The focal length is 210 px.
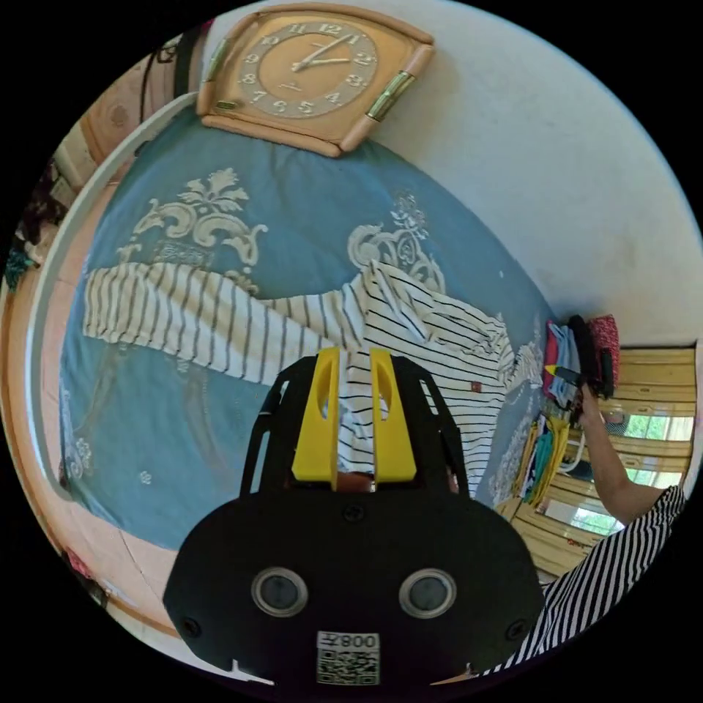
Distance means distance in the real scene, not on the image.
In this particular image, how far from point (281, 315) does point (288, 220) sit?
0.20 m

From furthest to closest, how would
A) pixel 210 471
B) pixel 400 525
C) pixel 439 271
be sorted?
pixel 439 271 → pixel 210 471 → pixel 400 525

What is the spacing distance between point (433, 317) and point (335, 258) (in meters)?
0.27

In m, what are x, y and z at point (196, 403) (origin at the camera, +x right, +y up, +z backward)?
(-0.277, -0.080, -0.289)

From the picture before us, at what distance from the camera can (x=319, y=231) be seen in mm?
371

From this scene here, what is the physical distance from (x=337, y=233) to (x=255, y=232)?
16.7 centimetres

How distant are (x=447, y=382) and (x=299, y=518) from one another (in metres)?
0.53

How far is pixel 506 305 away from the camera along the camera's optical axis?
656mm

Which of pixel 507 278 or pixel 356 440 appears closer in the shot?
pixel 356 440

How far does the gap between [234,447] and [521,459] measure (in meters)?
1.30

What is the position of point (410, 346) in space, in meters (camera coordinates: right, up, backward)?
(0.122, 0.026, -0.451)

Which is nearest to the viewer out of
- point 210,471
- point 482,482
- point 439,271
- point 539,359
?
point 210,471

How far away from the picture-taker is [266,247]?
33.2 centimetres

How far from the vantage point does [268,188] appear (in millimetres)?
321

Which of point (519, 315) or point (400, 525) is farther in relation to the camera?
point (519, 315)

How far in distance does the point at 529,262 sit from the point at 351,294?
967 millimetres

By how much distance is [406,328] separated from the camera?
44.6 cm

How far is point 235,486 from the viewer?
0.31 meters

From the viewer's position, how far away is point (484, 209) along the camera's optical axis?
0.56 metres

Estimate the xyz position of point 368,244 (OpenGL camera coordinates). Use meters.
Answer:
(0.028, 0.250, -0.415)

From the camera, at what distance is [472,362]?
1.802 feet

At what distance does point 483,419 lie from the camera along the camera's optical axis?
0.59m

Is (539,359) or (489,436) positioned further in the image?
(539,359)
